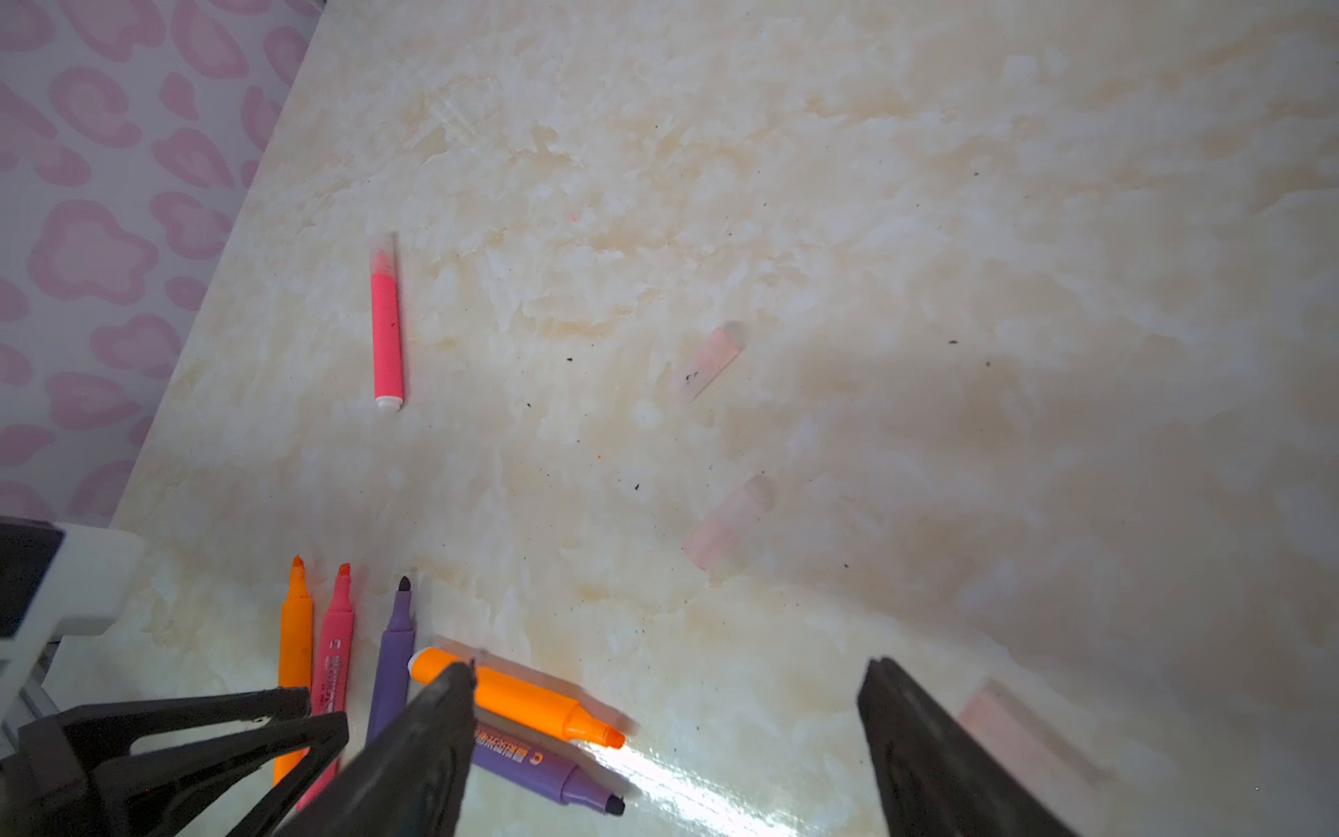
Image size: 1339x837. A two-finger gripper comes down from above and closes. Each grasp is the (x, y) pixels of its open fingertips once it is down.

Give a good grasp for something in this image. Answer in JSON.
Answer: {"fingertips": [[365, 375], [425, 322]]}

